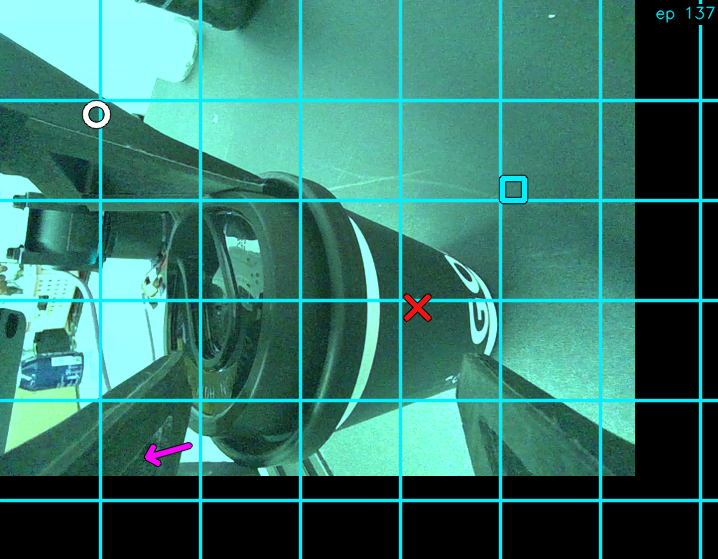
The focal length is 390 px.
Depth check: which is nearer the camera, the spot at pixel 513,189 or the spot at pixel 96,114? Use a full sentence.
In the depth comparison of the spot at pixel 513,189 and the spot at pixel 96,114, the closer one is the spot at pixel 96,114.

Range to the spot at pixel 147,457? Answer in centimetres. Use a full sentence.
The spot at pixel 147,457 lies at roughly 8.0 centimetres from the camera.

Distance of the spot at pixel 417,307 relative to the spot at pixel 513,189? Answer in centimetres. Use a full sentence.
The spot at pixel 513,189 and the spot at pixel 417,307 sit about 9.0 centimetres from each other.

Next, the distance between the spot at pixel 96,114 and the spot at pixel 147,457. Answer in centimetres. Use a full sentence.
Measured point to point, the spot at pixel 96,114 and the spot at pixel 147,457 are 7.9 centimetres apart.

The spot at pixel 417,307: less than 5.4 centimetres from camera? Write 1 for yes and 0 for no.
0

